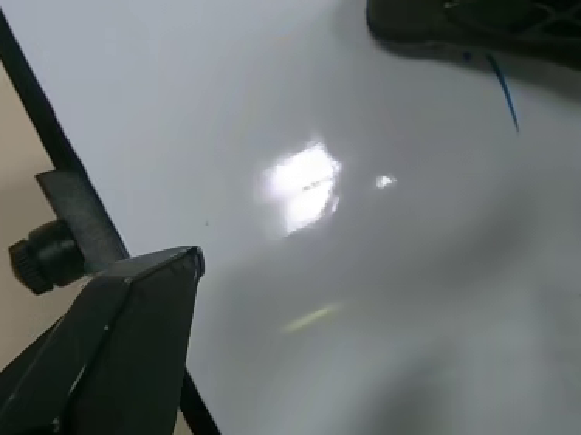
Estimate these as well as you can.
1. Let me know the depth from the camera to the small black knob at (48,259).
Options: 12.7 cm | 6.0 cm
12.7 cm
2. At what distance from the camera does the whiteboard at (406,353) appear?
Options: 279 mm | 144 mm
144 mm
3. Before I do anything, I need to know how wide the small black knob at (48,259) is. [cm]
1.4 cm.
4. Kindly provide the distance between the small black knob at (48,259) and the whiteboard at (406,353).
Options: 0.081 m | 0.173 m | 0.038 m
0.081 m
